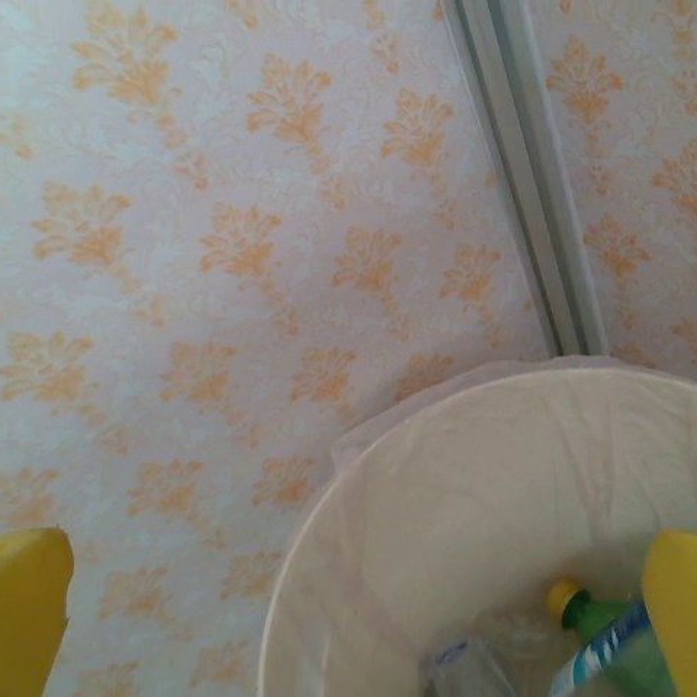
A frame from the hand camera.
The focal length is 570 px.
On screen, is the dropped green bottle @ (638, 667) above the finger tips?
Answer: No.
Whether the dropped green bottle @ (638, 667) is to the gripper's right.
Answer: Yes.
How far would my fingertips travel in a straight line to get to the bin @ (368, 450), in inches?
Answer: Approx. 9.5 inches.
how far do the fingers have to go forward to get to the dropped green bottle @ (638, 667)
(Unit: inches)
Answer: Approx. 6.3 inches.
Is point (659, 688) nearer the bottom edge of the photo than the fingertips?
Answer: Yes.
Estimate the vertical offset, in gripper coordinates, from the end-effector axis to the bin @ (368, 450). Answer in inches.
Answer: 5.1 inches down.
